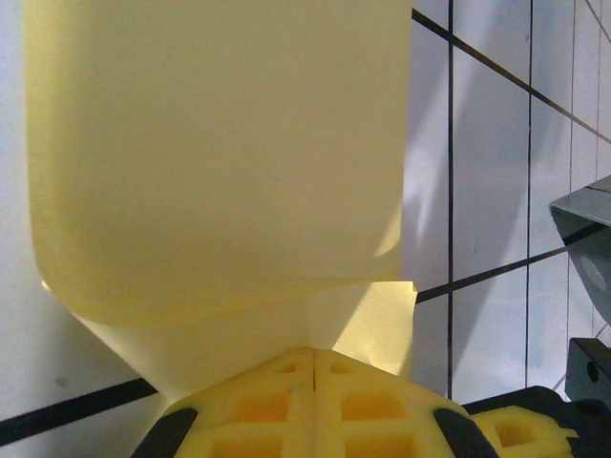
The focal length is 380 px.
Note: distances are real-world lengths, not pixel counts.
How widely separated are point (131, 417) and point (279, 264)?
0.141 feet

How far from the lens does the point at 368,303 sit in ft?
0.357

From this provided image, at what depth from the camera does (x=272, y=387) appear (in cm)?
7.2

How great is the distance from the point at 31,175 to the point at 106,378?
36 mm

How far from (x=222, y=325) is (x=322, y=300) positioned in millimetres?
29

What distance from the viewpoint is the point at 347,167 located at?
0.108 m

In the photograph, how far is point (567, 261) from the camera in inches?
11.34

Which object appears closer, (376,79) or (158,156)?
(158,156)

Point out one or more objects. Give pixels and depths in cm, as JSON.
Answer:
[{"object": "grid tiles", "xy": [487, 172], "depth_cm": 17.7}, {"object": "sheet", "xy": [221, 154], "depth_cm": 8.0}]

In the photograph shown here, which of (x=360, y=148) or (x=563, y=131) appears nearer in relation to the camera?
(x=360, y=148)

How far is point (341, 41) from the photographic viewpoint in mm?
105

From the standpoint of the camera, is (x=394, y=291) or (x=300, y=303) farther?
(x=394, y=291)

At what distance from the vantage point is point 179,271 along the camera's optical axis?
0.074 m

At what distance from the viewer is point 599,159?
0.364 meters

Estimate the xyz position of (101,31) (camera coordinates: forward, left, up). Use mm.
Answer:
(64, 34, 34)

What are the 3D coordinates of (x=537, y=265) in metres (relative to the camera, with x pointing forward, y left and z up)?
(0.235, -0.146, -0.022)

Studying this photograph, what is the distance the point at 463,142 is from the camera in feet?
0.520

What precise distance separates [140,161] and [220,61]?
28mm
